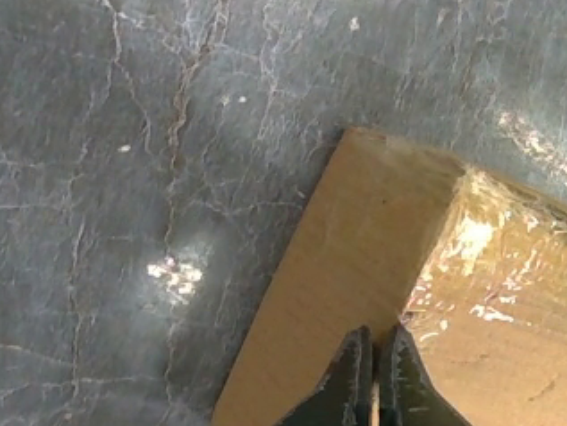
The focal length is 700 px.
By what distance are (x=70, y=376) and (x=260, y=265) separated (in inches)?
2.08

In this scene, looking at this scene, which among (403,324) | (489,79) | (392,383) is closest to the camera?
(392,383)

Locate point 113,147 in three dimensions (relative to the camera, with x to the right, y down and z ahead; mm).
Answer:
(-37, -14, 163)

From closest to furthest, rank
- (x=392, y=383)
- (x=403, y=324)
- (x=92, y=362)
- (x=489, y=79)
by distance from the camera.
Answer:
(x=392, y=383), (x=403, y=324), (x=92, y=362), (x=489, y=79)

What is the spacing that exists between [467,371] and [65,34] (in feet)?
0.368

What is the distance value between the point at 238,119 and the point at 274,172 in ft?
0.055

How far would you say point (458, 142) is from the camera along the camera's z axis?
7.84 inches

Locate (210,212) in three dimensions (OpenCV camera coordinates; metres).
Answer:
(-0.017, 0.000, 0.176)

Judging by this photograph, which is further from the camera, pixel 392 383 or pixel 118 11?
pixel 118 11

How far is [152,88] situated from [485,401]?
10.5 centimetres

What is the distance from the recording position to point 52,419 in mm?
176

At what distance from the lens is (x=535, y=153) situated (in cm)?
21.2

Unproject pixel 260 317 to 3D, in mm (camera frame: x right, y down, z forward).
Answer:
(-6, 28, 187)

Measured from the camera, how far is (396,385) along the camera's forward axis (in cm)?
10.7

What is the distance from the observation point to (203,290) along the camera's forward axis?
0.595 ft

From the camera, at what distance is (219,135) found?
6.74 inches

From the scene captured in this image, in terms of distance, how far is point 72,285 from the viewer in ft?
0.552

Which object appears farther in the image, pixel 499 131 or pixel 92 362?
pixel 499 131

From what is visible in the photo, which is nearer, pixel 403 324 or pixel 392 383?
pixel 392 383

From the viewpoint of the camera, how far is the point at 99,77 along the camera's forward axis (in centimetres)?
15.7

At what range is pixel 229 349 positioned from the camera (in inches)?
7.46

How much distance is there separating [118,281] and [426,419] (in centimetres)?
9.9

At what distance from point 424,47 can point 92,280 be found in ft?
0.336
